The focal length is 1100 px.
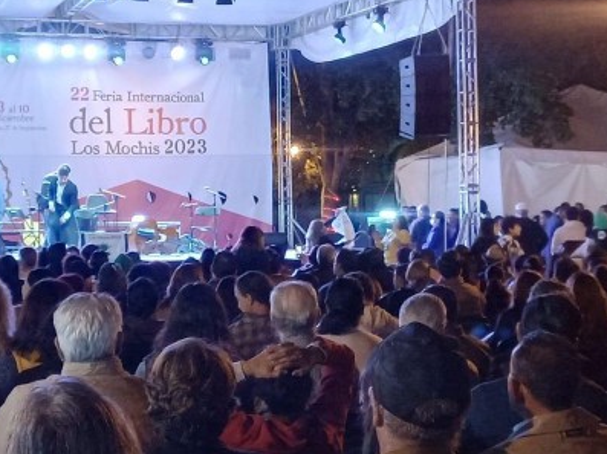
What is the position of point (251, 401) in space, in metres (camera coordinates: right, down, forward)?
(-0.18, 0.61, 3.90)

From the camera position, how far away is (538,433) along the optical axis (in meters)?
3.02

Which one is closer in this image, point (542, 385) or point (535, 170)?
point (542, 385)

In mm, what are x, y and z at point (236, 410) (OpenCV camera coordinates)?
(-232, 628, 3801)

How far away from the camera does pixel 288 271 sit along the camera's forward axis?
29.2ft

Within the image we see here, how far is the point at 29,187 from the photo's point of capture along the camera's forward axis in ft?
50.6

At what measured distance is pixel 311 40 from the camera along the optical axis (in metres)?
16.3

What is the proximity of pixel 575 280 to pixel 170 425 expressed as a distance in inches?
122

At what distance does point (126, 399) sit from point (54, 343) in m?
1.29

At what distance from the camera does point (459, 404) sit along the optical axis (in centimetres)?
237

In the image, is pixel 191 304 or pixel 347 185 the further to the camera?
pixel 347 185

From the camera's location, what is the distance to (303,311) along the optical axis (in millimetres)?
4509

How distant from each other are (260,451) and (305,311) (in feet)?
3.26

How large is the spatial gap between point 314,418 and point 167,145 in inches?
501

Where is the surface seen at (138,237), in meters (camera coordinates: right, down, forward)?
(-2.38, 0.16, 15.77)

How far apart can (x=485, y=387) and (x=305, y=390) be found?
62 centimetres

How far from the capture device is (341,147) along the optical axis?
2562 centimetres

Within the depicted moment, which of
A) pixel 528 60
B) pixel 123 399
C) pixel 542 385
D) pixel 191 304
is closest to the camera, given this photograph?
pixel 542 385

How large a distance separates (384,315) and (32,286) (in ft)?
6.03

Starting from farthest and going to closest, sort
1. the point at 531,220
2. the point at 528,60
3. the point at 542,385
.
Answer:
the point at 528,60 > the point at 531,220 > the point at 542,385

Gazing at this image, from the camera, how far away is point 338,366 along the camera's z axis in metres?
4.26

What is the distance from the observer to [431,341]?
2.45 meters

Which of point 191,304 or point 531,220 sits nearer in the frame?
point 191,304
